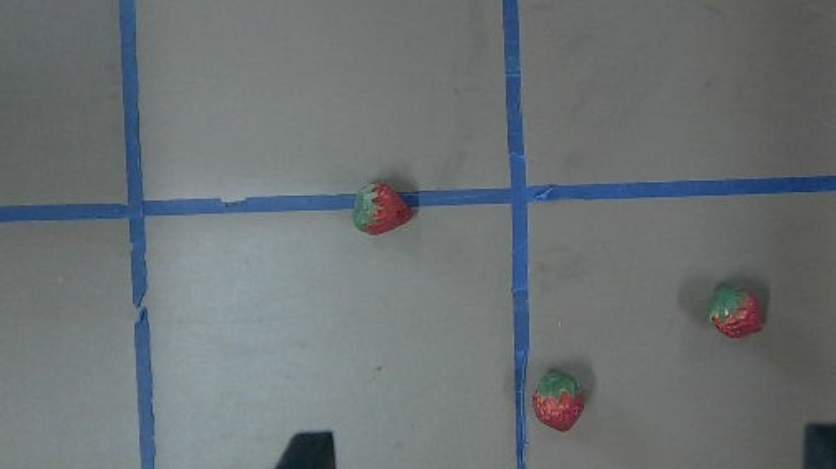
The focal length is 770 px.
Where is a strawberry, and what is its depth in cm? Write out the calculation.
Location: (558, 398)
Endpoints: (546, 425), (570, 377)
Size in pixels = √((570 - 546)² + (425 - 377)²) = 54 px
Physical size ≈ 3.2 cm
Depth = focal length · physical size / size in pixels = 770 · 3.2 / 54 = 45.6 cm
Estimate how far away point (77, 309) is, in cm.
49.1
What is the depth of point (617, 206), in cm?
49.5
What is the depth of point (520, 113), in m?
0.490
